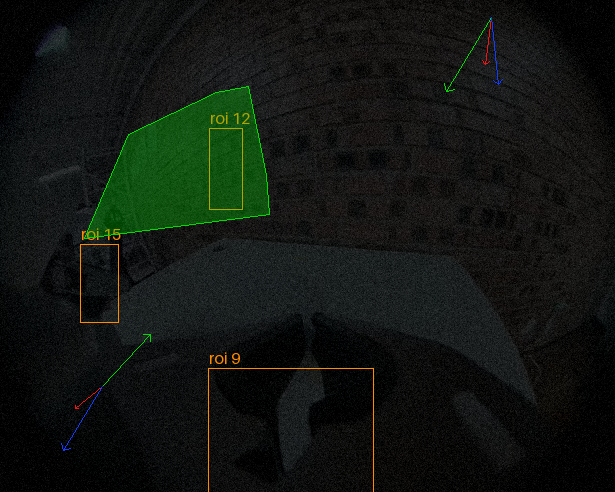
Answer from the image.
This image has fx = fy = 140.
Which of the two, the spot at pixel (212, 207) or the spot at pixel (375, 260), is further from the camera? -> the spot at pixel (212, 207)
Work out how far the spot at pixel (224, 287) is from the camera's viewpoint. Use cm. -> 26.5 cm
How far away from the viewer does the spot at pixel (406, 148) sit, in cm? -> 26.0 cm
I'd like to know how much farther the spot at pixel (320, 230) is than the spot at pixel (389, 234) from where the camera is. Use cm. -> 6.6 cm
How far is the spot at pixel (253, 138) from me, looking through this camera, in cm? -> 37.5 cm
